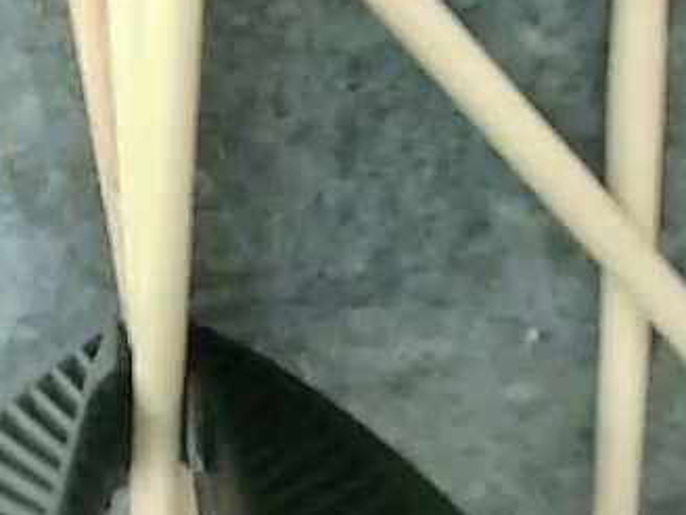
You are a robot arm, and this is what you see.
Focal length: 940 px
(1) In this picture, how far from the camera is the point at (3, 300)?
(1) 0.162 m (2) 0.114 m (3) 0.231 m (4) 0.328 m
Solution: 2
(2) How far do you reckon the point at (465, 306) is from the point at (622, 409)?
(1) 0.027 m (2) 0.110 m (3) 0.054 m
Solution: 1
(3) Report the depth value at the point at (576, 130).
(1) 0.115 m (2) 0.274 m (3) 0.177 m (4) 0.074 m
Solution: 1
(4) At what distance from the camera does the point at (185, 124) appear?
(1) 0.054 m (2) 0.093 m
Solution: 2
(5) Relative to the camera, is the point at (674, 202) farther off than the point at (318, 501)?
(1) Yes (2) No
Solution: 1
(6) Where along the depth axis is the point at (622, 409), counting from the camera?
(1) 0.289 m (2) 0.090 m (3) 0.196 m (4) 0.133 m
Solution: 4
